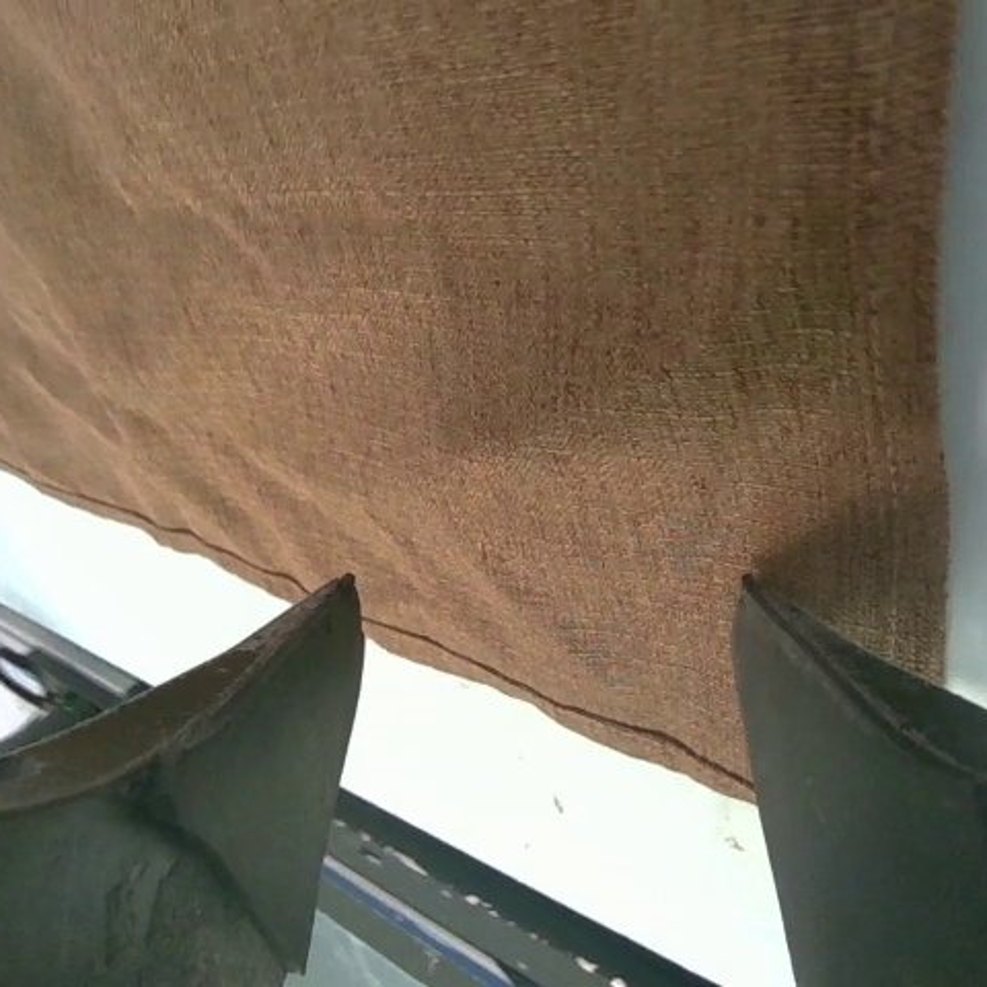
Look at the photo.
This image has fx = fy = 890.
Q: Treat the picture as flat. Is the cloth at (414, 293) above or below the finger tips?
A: above
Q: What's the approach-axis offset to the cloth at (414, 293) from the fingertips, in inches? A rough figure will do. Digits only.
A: 2
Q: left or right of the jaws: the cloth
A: left
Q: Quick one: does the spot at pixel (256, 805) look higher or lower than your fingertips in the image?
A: lower
